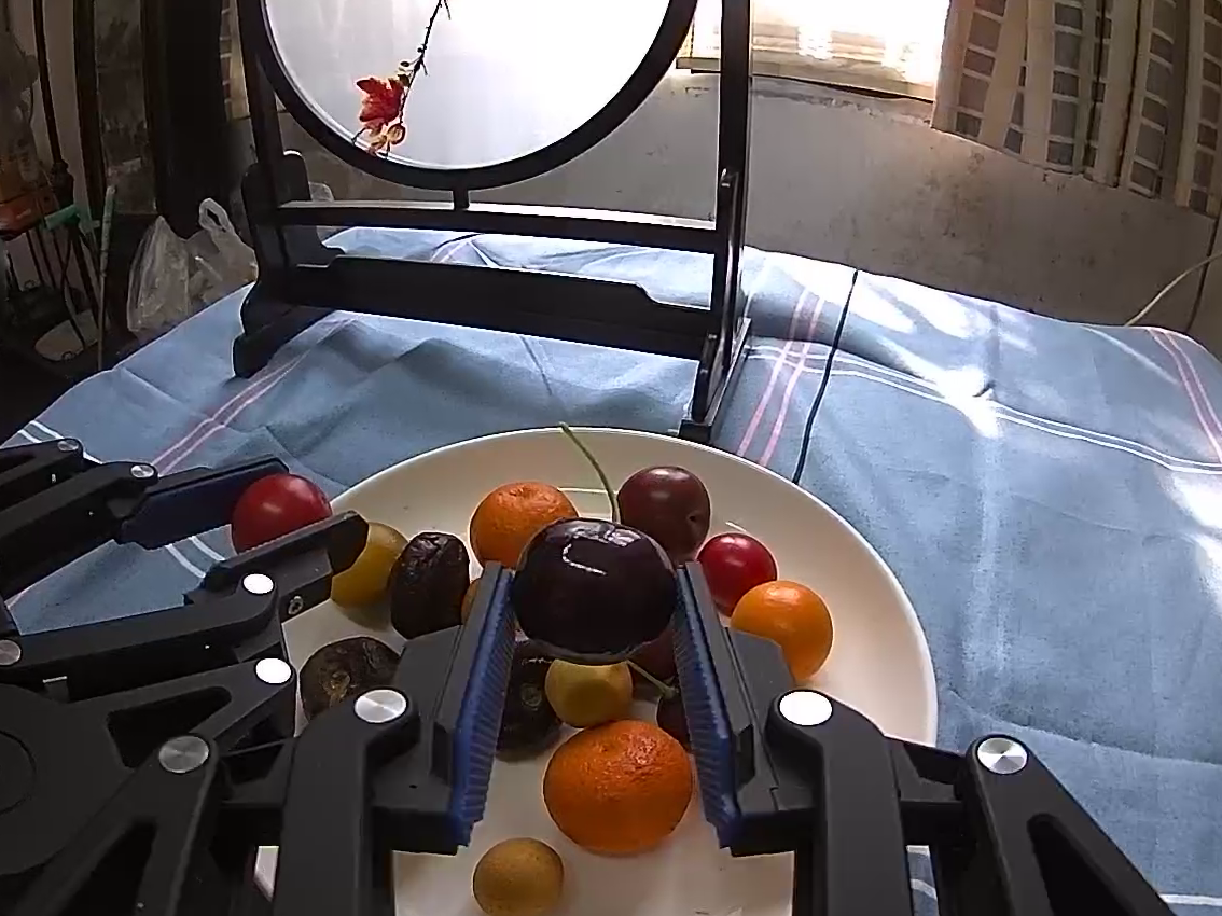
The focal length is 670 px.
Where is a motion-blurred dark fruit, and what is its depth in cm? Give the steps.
Location: (665, 500)
Opposite edges: (629, 476), (705, 535)
Size in pixels = sqrt((705 - 629)^2 + (535 - 476)^2) = 96 px
Actual size ≈ 4.0 cm
Distance = focal length * actual size / size in pixels = 670 * 4.0 / 96 = 27.9 cm
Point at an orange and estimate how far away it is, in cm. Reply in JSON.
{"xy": [618, 787], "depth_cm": 16.6}
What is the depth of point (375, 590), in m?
0.24
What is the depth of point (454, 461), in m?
0.31
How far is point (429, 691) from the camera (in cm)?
8.4
